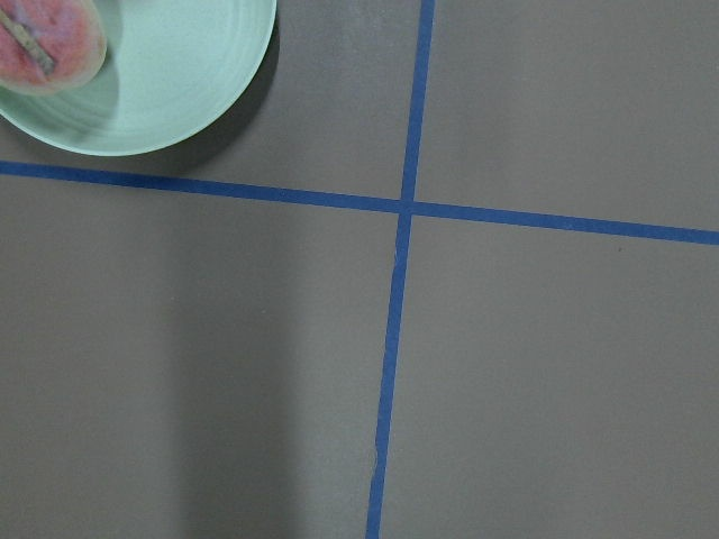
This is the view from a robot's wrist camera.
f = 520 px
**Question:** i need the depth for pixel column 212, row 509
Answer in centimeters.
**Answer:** Close to 41.3 cm.

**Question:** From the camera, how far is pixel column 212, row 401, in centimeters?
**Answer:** The camera is 40.9 cm from pixel column 212, row 401.

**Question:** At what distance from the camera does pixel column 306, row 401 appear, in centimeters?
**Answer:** I'd say 41.0 cm.

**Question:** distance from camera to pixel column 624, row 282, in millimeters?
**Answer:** 411 mm or so.

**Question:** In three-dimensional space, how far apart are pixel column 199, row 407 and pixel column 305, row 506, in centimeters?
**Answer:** Somewhere around 11.6 cm.

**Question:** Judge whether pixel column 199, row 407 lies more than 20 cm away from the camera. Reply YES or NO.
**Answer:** YES

